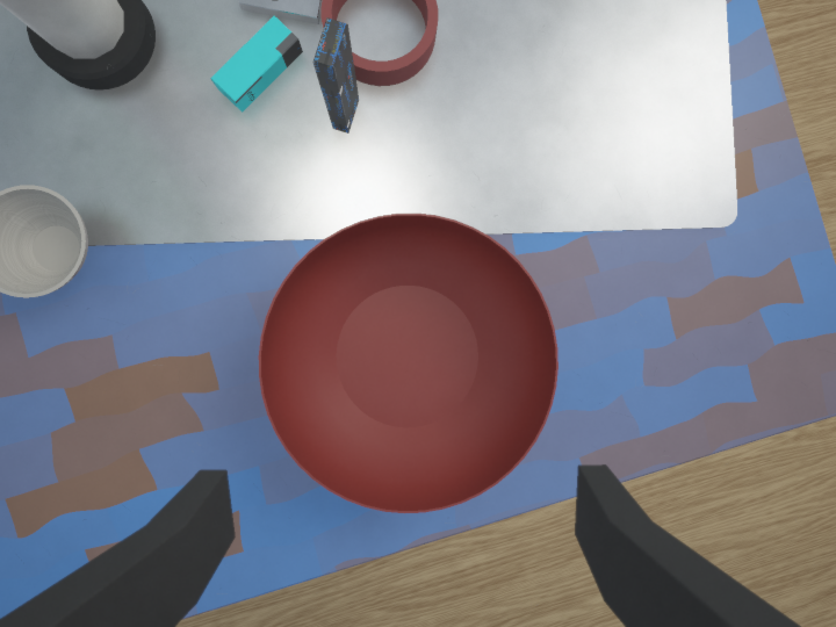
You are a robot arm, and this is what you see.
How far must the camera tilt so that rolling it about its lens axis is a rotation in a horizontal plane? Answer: 3 degrees
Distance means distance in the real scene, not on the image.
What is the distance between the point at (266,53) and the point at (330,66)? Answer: 12 centimetres
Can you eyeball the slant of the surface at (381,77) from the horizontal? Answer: 89 degrees
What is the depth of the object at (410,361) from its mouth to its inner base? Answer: 7 centimetres
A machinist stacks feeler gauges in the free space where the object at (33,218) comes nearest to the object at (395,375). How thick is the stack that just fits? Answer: 15 centimetres
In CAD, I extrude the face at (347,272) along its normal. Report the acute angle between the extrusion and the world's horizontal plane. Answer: 49 degrees
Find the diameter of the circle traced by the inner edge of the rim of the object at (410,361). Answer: 20 centimetres
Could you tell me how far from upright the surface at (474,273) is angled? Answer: 46 degrees
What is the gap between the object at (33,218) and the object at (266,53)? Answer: 14 centimetres
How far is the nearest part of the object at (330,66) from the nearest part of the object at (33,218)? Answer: 20 centimetres
